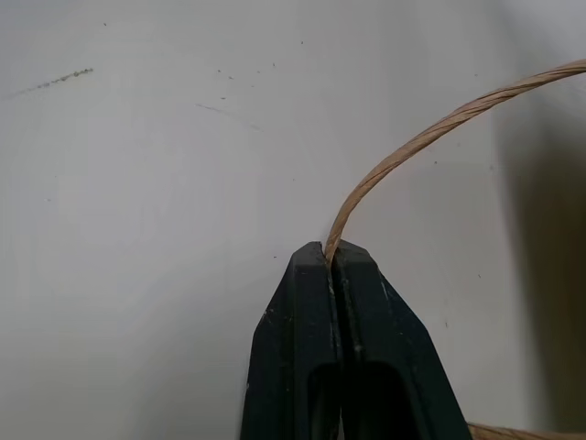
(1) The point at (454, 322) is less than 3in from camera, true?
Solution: No.
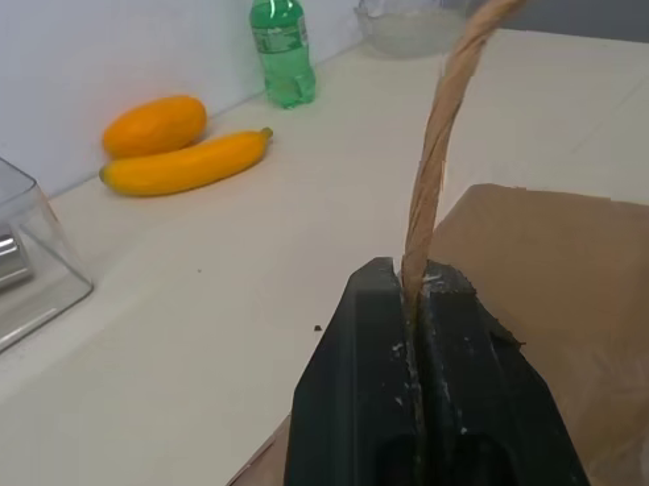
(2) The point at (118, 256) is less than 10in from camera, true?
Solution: No.
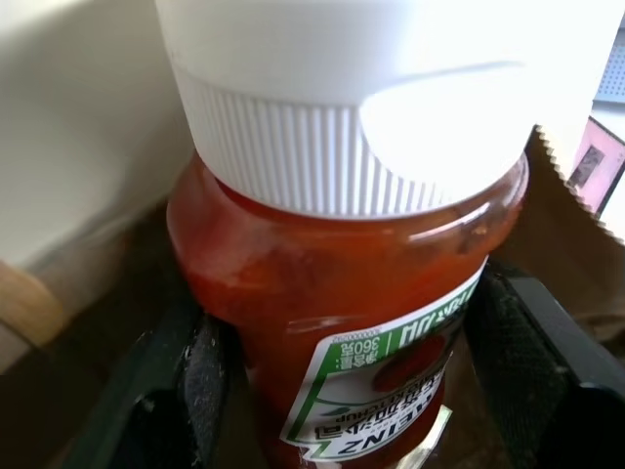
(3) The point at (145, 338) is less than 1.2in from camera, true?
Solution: No.
